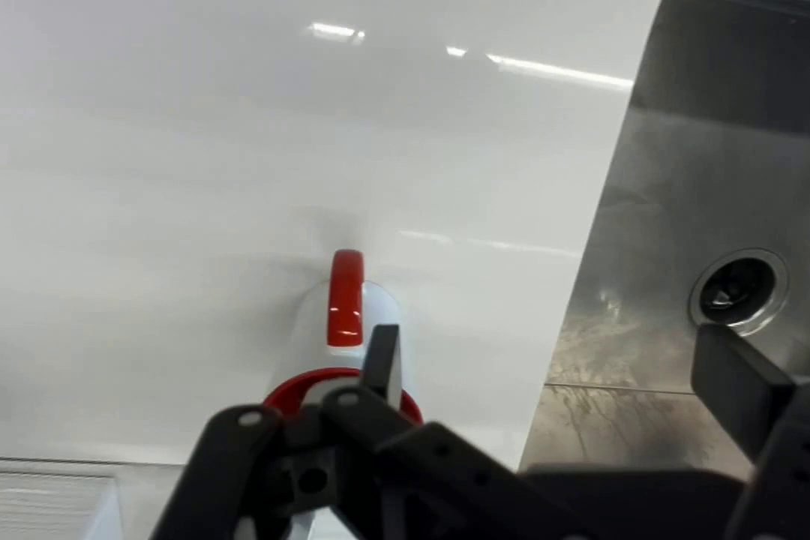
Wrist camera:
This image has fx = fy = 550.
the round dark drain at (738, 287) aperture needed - 86 millimetres
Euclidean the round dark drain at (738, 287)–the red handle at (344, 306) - 516 millimetres
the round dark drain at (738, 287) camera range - 620 millimetres
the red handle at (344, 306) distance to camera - 267 millimetres
